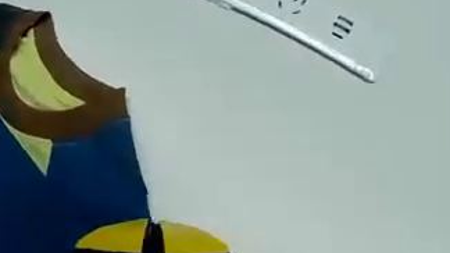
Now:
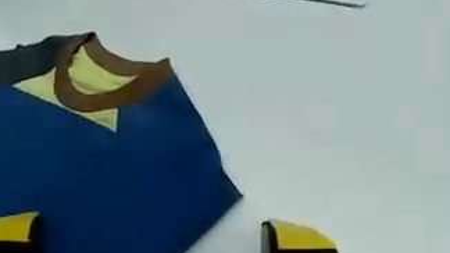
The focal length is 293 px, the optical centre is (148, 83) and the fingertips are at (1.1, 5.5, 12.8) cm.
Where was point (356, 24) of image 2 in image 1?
[356, 101]
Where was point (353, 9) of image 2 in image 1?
[359, 80]
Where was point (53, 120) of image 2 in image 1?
out of view
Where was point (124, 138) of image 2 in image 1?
[54, 183]
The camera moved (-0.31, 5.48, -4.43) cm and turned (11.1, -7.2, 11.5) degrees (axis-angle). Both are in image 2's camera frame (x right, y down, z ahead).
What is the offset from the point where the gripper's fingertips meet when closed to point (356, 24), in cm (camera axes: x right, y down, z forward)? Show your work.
Match in image 1: (356, 101)
Lens distortion: too large to triangulate
Depth by eye ≈ 16.4 cm
Right of the camera ≈ 14.5 cm
Down from the camera ≈ -4.1 cm
From the fingertips = (right, down, depth) − fingertips = (14.5, -4.1, 16.4) − (1.1, 5.5, 12.8) = (13.4, -9.6, 3.6) cm
Would the fingertips close on that exact spot? no
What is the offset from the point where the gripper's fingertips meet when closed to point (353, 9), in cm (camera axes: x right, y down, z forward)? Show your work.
Match in image 1: (359, 80)
Lens distortion: too large to triangulate
Depth by eye ≈ 17.4 cm
Right of the camera ≈ 15.2 cm
Down from the camera ≈ -5.5 cm
From the fingertips = (right, down, depth) − fingertips = (15.2, -5.5, 17.4) − (1.1, 5.5, 12.8) = (14.1, -11.0, 4.6) cm
Would the fingertips close on that exact spot? no
